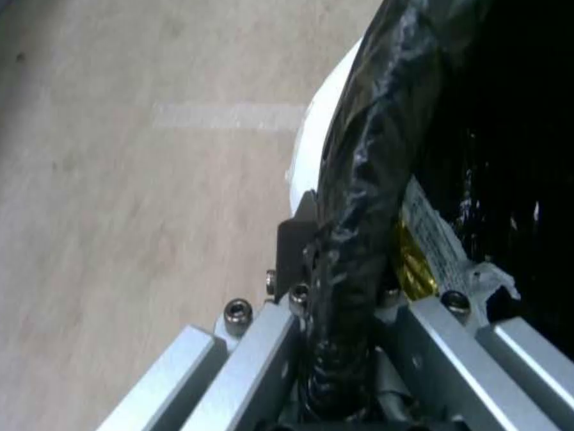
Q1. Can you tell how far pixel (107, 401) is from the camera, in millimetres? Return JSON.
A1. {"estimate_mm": 422}

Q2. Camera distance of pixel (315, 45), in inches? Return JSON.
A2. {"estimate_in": 23.4}

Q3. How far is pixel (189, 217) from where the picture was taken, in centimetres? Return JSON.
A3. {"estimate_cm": 50.3}

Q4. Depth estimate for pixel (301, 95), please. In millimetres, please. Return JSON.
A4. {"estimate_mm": 558}

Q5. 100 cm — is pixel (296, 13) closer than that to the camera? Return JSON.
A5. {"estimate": true}

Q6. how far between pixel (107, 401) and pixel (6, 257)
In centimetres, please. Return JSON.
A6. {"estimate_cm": 27.8}

